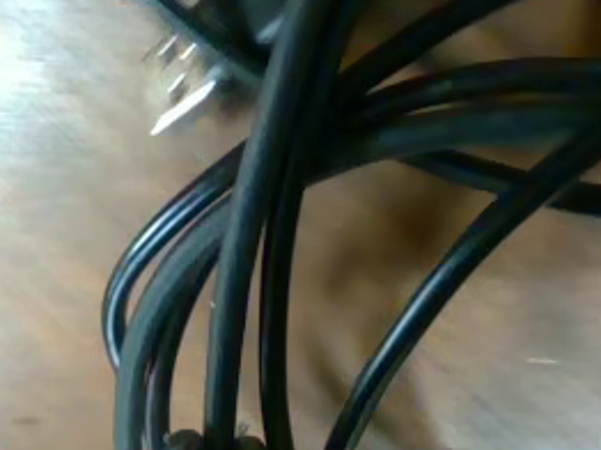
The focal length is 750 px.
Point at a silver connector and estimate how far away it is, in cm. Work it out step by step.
Location: (182, 76)
Endpoints: (154, 48), (194, 115)
Size in pixels = √((194 − 154)² + (115 − 48)²) = 78 px
Physical size ≈ 1.2 cm
Distance = focal length × physical size ÷ size in pixels = 750 × 1.2 ÷ 78 = 11.5 cm
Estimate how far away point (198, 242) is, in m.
0.102
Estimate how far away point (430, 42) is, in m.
0.088
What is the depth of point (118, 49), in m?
0.118
